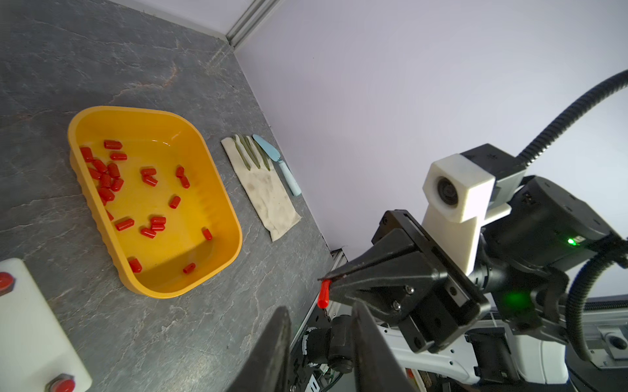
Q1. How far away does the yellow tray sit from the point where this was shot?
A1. About 379 millimetres

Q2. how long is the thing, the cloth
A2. About 253 millimetres

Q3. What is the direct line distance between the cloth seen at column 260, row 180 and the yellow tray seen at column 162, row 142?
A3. About 213 millimetres

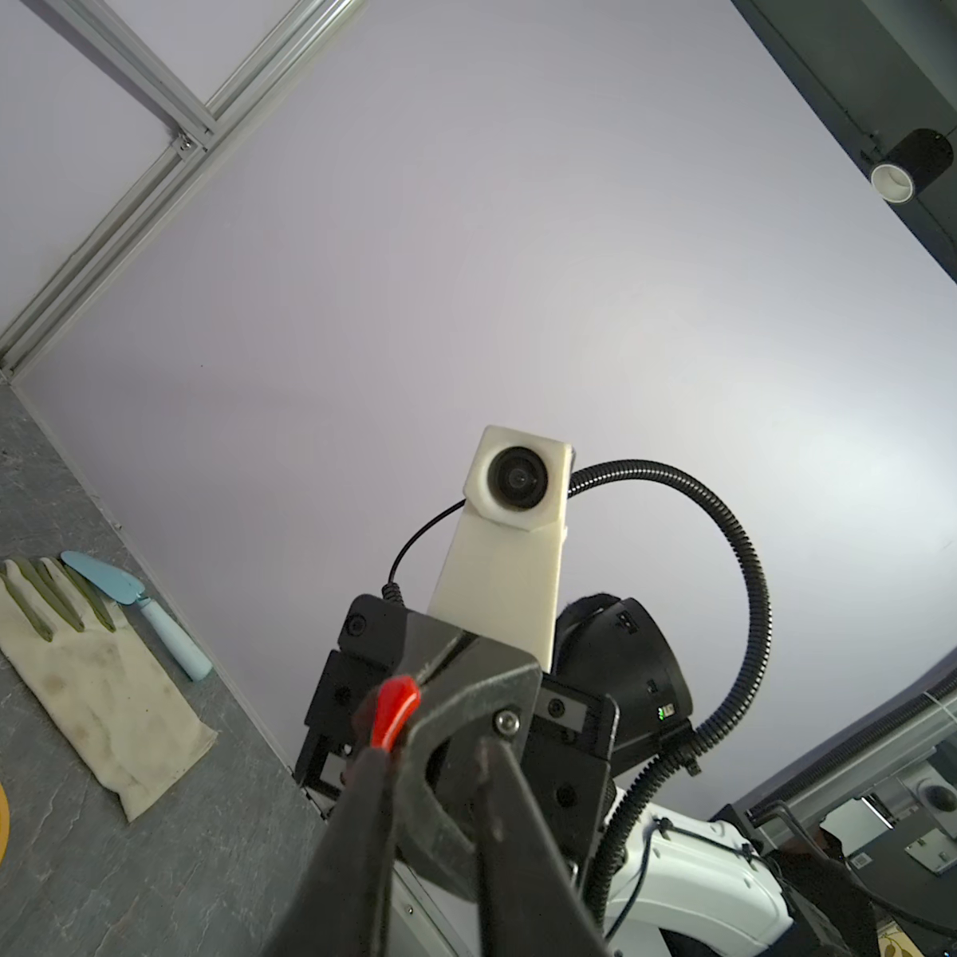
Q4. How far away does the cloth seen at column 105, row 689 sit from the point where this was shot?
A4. About 510 millimetres

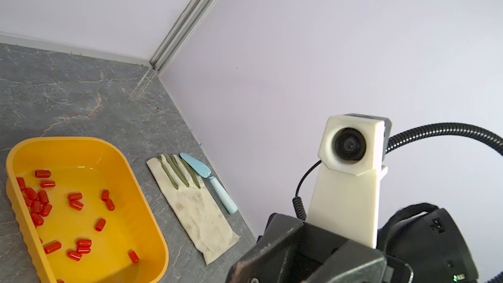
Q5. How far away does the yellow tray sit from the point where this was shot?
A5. About 468 millimetres

